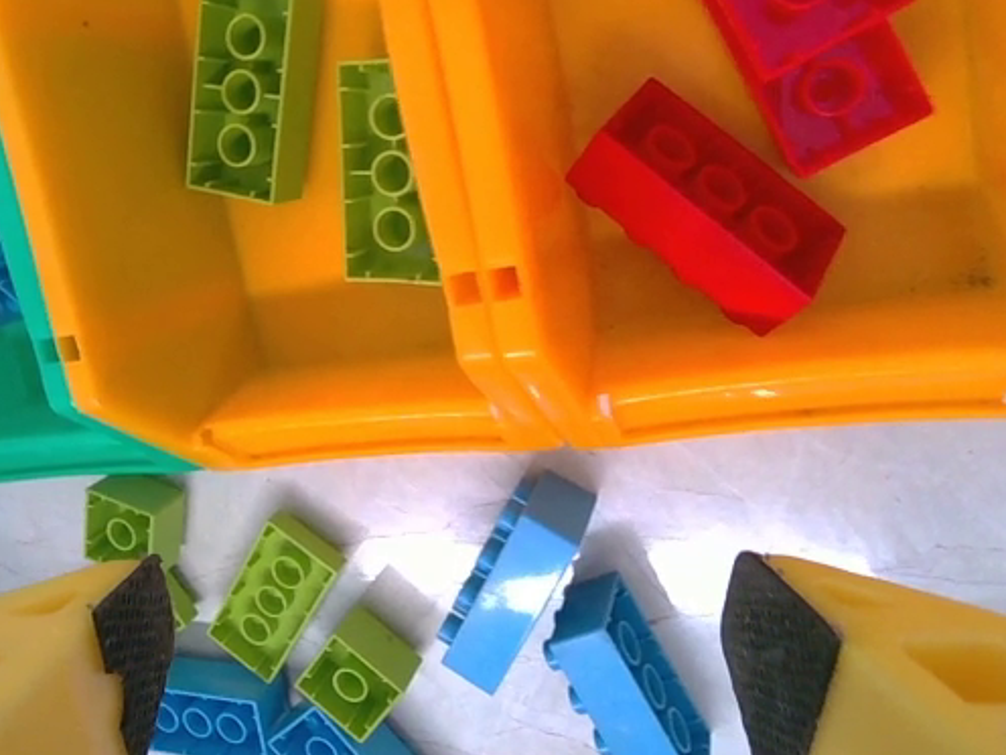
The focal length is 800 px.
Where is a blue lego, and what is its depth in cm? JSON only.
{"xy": [220, 713], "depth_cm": 30.9}
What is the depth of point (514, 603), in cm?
23.9
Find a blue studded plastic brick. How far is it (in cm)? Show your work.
Pixel: (534, 540)
Edge pixels: (461, 675), (567, 481)
Size in pixels = sqrt((567 - 461)^2 + (675 - 481)^2) = 221 px
True size: about 7.0 cm
Distance = focal length * true size / size in pixels = 800 * 7.0 / 221 = 25.3 cm
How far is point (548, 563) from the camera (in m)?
0.23
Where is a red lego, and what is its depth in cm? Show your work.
Pixel: (741, 236)
Edge pixels: (605, 126), (814, 294)
Size in pixels = sqrt((814 - 605)^2 + (294 - 126)^2) = 268 px
True size: about 6.3 cm
Distance = focal length * true size / size in pixels = 800 * 6.3 / 268 = 18.8 cm
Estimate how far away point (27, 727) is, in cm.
6.3
